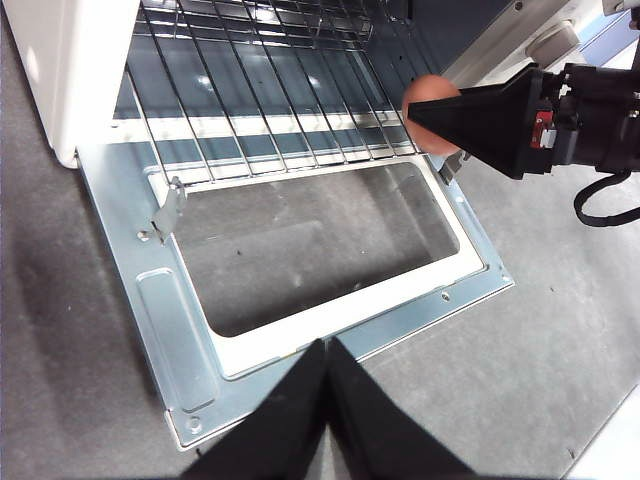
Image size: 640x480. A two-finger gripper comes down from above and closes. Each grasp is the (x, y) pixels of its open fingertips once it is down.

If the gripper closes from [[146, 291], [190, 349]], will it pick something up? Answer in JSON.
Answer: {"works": false, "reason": "misses"}

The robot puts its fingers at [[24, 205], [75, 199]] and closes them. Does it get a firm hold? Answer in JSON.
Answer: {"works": false, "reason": "misses"}

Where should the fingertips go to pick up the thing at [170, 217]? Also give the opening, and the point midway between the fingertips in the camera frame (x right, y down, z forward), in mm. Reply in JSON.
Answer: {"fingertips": [[139, 229], [190, 215]], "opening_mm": 29, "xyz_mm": [-85, -10, 239]}

